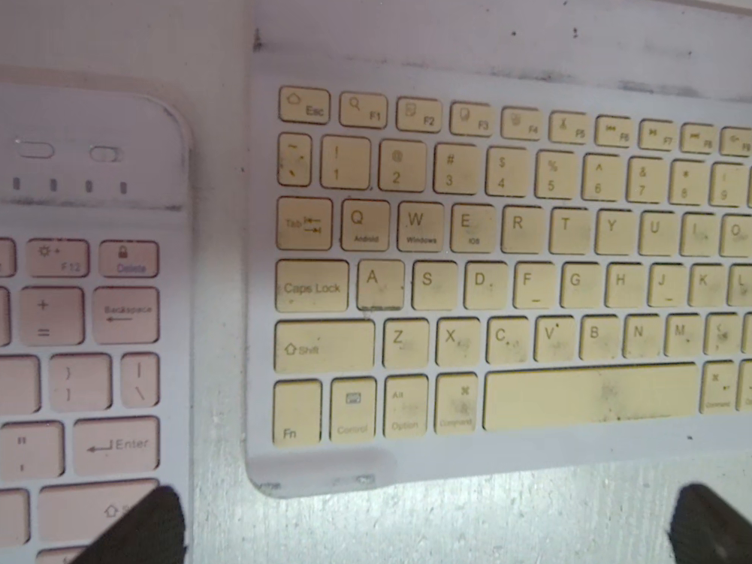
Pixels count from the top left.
Measure the sideways offset of the white keyboard seen at column 562, row 269 from the jaws. Use mm. -> right: 46
Still short of the white keyboard seen at column 562, row 269 after the jaws advance 35 millimeters straight ahead? -> Yes
